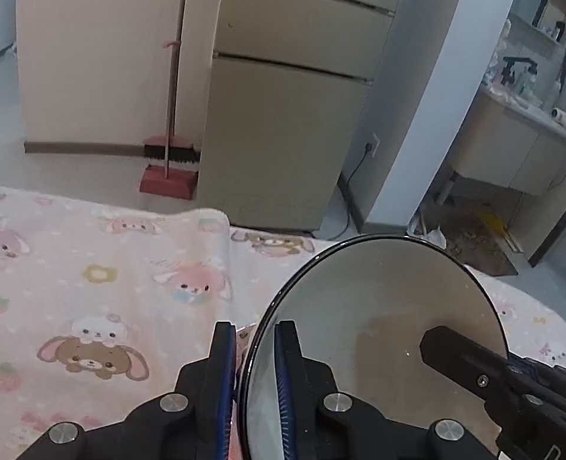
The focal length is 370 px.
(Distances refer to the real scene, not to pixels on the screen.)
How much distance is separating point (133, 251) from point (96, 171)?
1.405 meters

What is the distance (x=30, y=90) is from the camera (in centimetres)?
131.7

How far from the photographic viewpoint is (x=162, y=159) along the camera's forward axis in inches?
57.68

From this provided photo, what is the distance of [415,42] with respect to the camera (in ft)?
4.068

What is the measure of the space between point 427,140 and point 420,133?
51 millimetres

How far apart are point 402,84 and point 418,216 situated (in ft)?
2.566

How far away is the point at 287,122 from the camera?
1151 mm

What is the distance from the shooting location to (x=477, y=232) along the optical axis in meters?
1.970

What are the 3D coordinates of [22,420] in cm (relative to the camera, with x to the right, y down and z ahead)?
(-19.6, 14.6, 19.7)

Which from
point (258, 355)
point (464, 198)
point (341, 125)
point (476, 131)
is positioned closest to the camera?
point (258, 355)

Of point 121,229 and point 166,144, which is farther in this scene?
point 166,144

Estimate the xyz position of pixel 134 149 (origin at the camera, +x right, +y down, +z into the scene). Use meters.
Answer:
(-0.703, -0.389, 1.615)

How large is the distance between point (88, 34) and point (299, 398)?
163.1 cm

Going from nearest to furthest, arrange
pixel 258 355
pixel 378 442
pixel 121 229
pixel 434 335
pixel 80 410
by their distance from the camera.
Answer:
pixel 378 442 → pixel 258 355 → pixel 434 335 → pixel 80 410 → pixel 121 229

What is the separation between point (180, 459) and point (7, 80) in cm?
321.4

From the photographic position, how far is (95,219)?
1.220 feet

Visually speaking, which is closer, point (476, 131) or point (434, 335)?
point (434, 335)

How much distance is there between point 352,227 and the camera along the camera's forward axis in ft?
5.490

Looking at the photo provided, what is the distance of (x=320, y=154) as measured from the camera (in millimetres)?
1255

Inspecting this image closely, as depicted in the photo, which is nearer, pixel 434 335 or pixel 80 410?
pixel 434 335

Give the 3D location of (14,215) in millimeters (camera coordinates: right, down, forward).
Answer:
(-299, -18, 328)

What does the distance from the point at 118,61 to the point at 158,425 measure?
1606 millimetres

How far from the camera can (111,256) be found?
0.340 m
